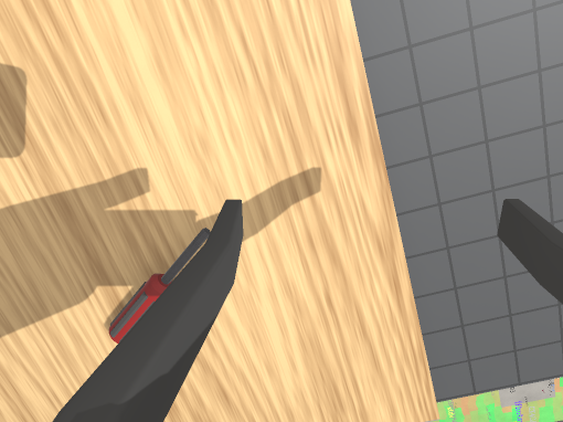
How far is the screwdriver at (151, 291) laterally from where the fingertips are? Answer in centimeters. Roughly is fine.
Roughly 11 cm to the left for the screwdriver at (151, 291).
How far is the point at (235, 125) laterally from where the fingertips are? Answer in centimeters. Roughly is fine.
Roughly 6 cm to the left for the point at (235, 125).
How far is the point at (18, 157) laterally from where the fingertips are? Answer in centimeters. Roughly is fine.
Roughly 18 cm to the left for the point at (18, 157).
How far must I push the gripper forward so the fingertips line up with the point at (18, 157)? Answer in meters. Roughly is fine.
The point at (18, 157) is 0.10 m ahead.
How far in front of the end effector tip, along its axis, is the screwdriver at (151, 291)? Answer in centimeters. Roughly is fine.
About 8 cm along the axis.
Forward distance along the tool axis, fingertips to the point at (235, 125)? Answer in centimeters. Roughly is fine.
About 10 cm along the axis.
